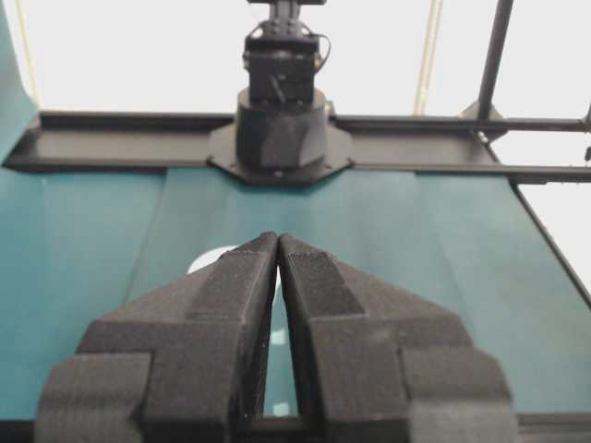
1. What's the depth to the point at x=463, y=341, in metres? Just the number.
0.089
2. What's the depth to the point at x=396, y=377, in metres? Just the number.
0.087
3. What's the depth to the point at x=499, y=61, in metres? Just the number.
0.919
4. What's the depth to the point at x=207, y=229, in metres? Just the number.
0.654
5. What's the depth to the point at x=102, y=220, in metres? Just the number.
0.674
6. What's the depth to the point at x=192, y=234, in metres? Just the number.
0.644
